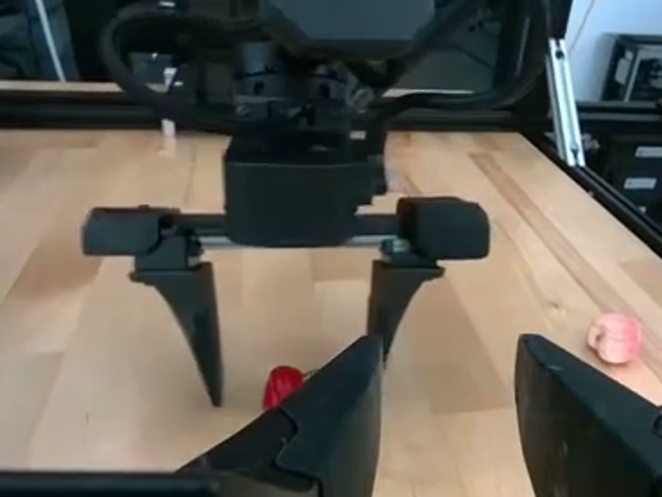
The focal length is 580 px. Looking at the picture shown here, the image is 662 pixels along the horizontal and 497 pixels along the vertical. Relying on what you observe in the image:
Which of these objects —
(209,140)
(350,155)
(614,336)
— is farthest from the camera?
(209,140)

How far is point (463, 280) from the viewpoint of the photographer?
40.6cm

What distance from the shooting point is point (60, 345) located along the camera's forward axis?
340mm

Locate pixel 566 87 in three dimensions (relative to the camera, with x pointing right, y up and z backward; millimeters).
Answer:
(265, 182, -631)

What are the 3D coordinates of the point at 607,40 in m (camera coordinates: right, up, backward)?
(1.658, 1.253, -3.335)

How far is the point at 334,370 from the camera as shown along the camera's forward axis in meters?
0.088

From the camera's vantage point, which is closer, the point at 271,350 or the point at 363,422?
the point at 363,422

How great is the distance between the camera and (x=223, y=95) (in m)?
0.634

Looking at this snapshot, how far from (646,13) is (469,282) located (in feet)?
11.928

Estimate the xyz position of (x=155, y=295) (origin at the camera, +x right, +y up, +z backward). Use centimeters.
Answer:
(-11.0, -3.0, -38.3)

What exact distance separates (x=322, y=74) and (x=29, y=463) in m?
0.212

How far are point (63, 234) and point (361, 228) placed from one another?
0.872 ft

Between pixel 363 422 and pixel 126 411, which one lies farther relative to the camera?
pixel 126 411

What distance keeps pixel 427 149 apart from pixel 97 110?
35.4cm

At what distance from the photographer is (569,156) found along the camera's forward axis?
610 millimetres

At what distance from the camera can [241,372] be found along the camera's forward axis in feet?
1.056

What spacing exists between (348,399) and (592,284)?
1.246 ft

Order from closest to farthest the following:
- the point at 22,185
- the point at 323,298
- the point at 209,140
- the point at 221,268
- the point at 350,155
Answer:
the point at 350,155 → the point at 323,298 → the point at 221,268 → the point at 22,185 → the point at 209,140

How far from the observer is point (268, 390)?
0.957 feet

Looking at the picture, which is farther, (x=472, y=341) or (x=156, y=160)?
(x=156, y=160)

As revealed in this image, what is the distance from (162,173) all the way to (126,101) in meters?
0.163

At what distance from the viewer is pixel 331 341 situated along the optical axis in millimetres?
346

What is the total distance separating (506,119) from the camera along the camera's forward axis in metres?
0.696
